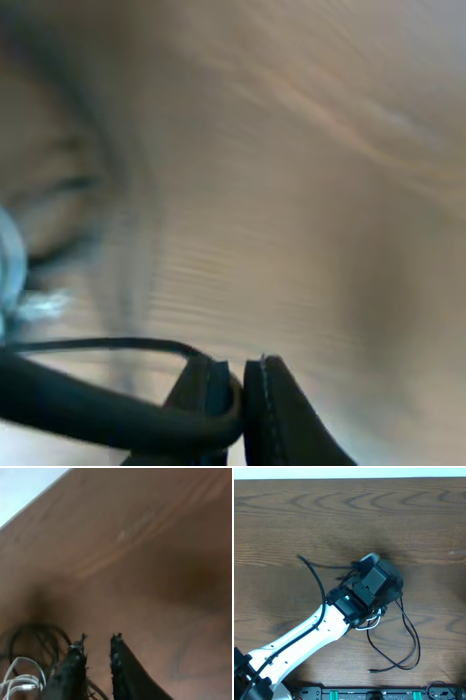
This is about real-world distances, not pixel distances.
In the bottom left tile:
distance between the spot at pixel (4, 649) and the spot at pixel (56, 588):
17.8 cm.
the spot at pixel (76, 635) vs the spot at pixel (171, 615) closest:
The spot at pixel (171, 615).
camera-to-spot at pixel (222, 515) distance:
35.4 cm.
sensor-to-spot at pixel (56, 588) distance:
43.5 cm.
